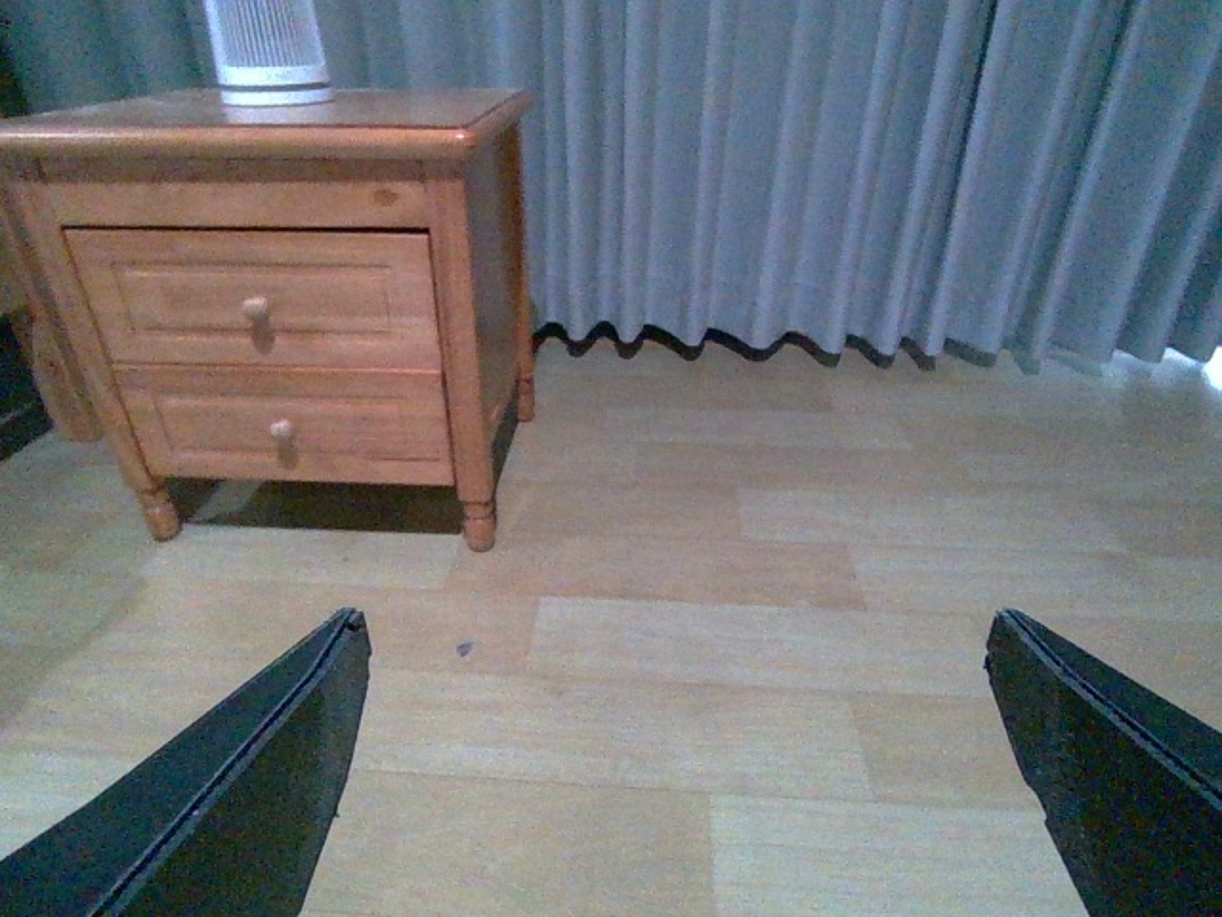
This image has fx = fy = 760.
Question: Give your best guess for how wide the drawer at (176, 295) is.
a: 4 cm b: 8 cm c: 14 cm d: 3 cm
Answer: c

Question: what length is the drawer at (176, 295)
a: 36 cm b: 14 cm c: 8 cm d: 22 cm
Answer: a

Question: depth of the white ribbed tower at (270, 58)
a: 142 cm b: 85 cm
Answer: b

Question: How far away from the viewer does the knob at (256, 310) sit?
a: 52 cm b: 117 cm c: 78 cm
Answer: c

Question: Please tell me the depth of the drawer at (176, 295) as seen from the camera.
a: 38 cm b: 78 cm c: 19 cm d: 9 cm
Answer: b

